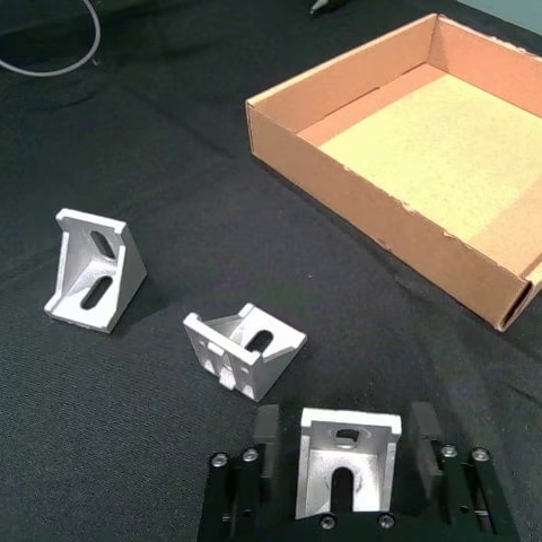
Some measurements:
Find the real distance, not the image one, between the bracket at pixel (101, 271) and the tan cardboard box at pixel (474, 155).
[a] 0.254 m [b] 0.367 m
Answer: [a]
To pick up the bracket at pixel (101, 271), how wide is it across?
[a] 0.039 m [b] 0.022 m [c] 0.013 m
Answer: [a]
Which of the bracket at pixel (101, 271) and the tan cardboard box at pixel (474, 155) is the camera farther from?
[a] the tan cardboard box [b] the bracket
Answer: [a]
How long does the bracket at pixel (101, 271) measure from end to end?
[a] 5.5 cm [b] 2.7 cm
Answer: [a]
